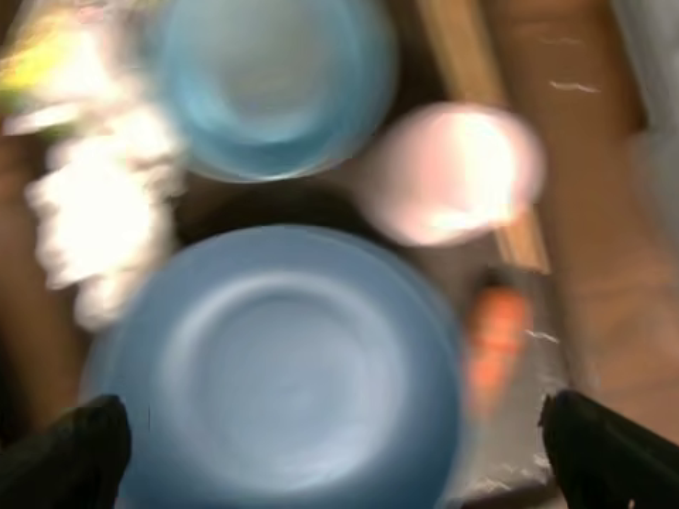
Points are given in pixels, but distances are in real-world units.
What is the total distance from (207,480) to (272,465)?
41mm

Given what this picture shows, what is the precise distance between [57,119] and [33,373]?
6.30 inches

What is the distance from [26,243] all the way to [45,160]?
53 mm

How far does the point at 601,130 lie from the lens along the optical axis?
11.38 inches

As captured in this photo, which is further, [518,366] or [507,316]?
[518,366]

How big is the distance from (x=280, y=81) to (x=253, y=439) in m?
0.223

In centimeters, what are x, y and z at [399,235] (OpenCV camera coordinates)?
(3.7, -1.2, 28.6)

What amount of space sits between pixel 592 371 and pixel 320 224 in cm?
19.8

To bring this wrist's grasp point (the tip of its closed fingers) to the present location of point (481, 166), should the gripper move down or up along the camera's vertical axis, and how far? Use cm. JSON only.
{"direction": "up", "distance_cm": 7.3}

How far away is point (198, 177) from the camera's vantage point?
0.919 ft

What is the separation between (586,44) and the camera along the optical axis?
0.286 metres

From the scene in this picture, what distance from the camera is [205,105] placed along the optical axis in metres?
0.269

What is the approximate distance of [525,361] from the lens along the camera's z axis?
0.959 ft

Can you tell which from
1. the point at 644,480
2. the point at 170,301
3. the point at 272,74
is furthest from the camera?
the point at 272,74

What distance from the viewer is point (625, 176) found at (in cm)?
29.2

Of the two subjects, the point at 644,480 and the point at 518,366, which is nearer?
the point at 644,480

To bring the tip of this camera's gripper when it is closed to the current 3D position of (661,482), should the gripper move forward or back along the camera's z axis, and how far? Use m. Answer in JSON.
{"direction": "back", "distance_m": 0.030}

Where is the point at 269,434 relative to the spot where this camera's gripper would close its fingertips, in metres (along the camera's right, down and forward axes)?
(-0.042, 0.079, 0.192)

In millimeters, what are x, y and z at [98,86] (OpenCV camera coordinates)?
(-123, -85, 230)

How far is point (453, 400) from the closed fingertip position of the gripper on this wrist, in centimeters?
17.4

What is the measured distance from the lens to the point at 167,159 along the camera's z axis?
27.6cm

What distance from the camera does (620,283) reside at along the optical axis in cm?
29.5

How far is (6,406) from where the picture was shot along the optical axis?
281mm

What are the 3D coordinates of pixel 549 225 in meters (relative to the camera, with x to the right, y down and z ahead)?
(0.131, -0.018, 0.288)

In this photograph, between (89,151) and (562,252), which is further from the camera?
(562,252)

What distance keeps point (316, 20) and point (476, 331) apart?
0.210 m

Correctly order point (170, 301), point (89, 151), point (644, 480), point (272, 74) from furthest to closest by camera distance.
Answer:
point (272, 74) → point (170, 301) → point (89, 151) → point (644, 480)
